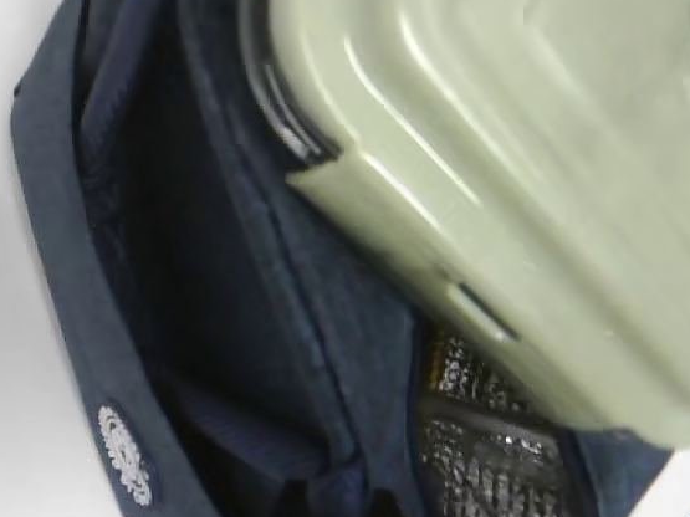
Give me the depth of point (4, 236).

279mm.

Please report the distance between the lens and point (4, 195).

280mm.

What is the Euclidean distance between point (14, 387) and point (45, 19)?

176mm.

What's the camera depth reading for point (4, 201)?

280mm.

which of point (393, 490) and point (20, 213) does the camera see from farther away

Point (20, 213).

Can you tell how far point (45, 19) is from the camera?

293mm.

